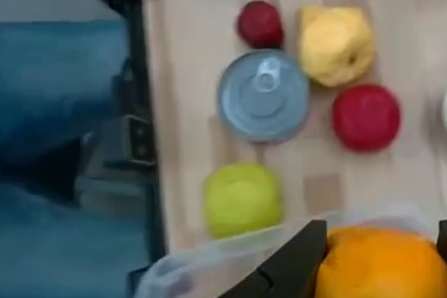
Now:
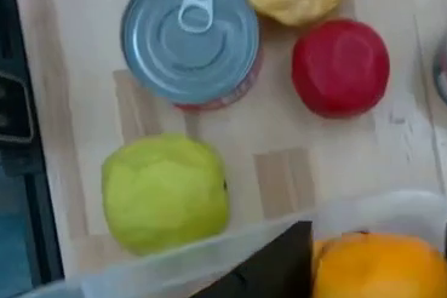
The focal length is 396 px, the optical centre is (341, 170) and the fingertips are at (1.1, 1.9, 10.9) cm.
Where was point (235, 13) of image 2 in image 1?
[293, 79]
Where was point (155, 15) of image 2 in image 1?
[239, 81]
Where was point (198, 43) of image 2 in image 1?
[266, 99]
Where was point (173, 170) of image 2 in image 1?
[248, 187]
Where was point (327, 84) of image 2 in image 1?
[355, 130]
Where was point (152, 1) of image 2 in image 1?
[237, 72]
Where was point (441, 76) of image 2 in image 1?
[441, 123]
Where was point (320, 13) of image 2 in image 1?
[352, 78]
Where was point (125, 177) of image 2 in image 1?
[219, 190]
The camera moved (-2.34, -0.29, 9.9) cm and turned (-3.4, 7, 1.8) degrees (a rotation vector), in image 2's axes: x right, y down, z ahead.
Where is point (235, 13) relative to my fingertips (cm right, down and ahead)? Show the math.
Match in image 1: (293, 79)
Lens distortion: small
Corrected for the turn = (293, 79) rotated by (3.4, -7, -1.8) degrees = (238, 54)
Disparity in y = 54 − 13 = 41 px
Pixels from centre = 54 − 170 = -116 px
Depth = (focal length × move down − pixels from centre × move ahead) / disparity = (396 × (-0.29) − (-116) × 9.9) / 41 = (-114.84 − (-1148.4)) / 41 = 1033.56 / 41 = 25.2 cm
Right of the camera = (x − centre x) × depth / focal length = (235 − 341) × 25.2 / 396 = -6.7 cm
Down from the camera = (y − centre y) × depth / focal length = (13 − 170) × 25.2 / 396 = -10.0 cm
Offset = (right, down, depth) − fingertips = (-6.7, -10.0, 25.2) − (1.1, 1.9, 10.9) = (-7.8, -11.9, 14.3) cm
Between the fingers? no
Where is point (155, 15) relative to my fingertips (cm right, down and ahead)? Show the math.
Match in image 1: (239, 81)
Lens distortion: small
Corrected for the turn = (239, 81) rotated by (3.4, -7, -1.8) degrees = (180, 56)
Disparity in y = 56 − 15 = 41 px
Pixels from centre = 56 − 170 = -114 px
Depth = (focal length × move down − pixels from centre × move ahead) / disparity = (396 × (-0.29) − (-114) × 9.9) / 41 = (-114.84 − (-1128.6)) / 41 = 1013.76 / 41 = 24.7 cm
Right of the camera ≈ -11.7 cm
Down from the camera ≈ -9.8 cm
Offset = (right, down, depth) − fingertips = (-11.7, -9.8, 24.7) − (1.1, 1.9, 10.9) = (-12.8, -11.7, 13.8) cm
Between the fingers? no
